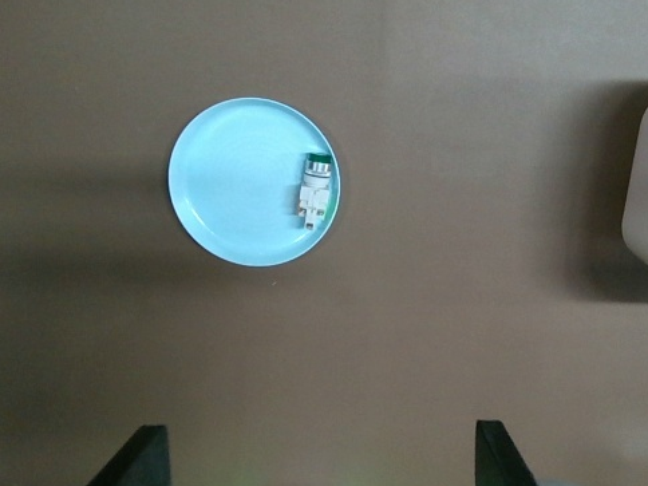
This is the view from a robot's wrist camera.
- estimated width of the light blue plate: 18.5 centimeters
